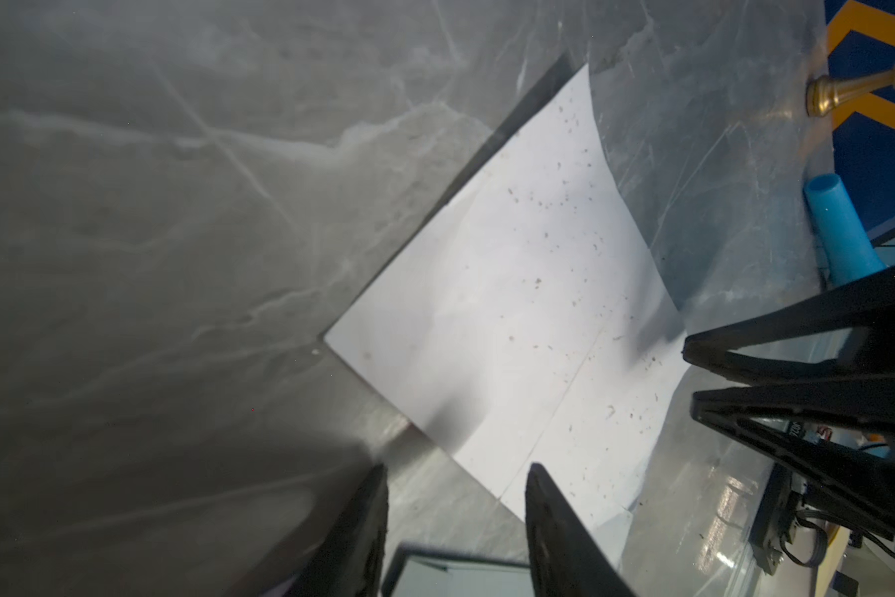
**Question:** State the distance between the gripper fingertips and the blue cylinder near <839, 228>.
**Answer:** 41.0 cm.

